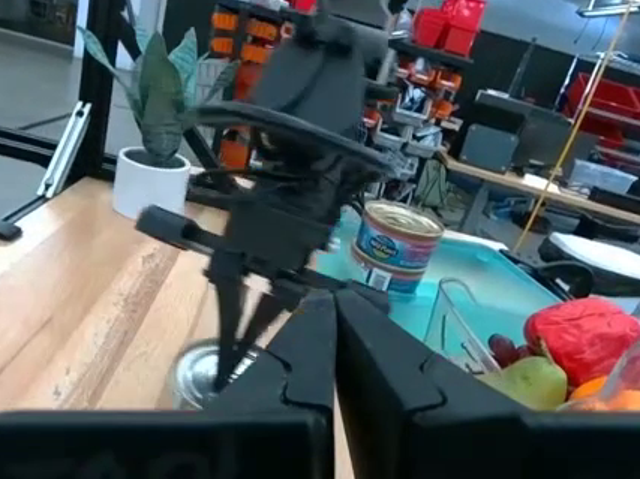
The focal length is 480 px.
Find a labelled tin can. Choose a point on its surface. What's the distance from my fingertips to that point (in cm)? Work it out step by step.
Where the fingertips would meet: at (328, 310), depth ≈ 10.9 cm
Labelled tin can: at (397, 237), depth ≈ 47.3 cm
Forward = object depth − fingertip depth = 47.3 − 10.9 = 36.4 cm
Right of the fingertips ≈ 10.3 cm
Down from the fingertips ≈ -0.9 cm
Straight-line distance = √(forward² + right² + down²) = √(36.4² + 10.3² + (-0.9)²) = 37.8 cm
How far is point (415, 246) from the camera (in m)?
0.475
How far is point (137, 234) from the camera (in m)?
0.585
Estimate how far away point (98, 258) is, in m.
0.510
